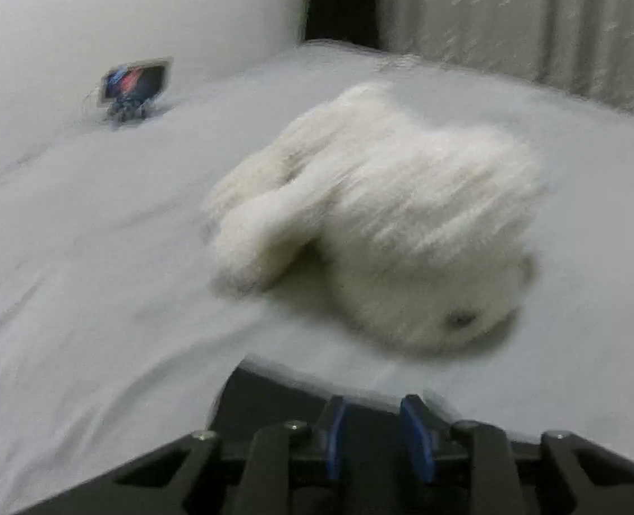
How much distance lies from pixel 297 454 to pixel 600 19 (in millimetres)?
2226

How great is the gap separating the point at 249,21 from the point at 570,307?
210.6cm

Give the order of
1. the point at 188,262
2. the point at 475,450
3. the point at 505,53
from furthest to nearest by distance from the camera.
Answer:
the point at 505,53 → the point at 188,262 → the point at 475,450

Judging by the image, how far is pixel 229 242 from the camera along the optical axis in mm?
273

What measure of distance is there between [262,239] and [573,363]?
0.662 ft

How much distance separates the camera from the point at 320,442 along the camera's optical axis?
90mm

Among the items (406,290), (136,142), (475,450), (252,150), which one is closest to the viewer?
(475,450)

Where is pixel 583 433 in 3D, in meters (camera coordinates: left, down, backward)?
(-0.130, 0.085, -0.159)

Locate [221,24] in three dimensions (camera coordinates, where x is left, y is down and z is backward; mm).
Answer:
(493, -1128, -1751)

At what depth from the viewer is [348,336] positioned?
22.9 centimetres

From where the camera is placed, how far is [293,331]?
23.3 cm

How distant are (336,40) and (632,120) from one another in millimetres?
1744

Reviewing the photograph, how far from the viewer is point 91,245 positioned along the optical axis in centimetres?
33.1

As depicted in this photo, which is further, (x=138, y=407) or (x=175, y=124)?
(x=175, y=124)

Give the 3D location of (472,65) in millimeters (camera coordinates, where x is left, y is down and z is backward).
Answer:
(-783, -1054, -1938)

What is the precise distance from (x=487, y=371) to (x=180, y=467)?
0.172 meters

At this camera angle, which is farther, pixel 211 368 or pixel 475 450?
pixel 211 368

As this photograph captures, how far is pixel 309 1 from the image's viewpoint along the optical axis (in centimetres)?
202.1

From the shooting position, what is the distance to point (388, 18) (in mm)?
2117

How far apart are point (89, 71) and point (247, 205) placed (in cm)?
160.3

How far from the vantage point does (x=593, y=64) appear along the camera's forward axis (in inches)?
60.51

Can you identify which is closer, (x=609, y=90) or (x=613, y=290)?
(x=613, y=290)

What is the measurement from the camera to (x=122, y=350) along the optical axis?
8.92 inches
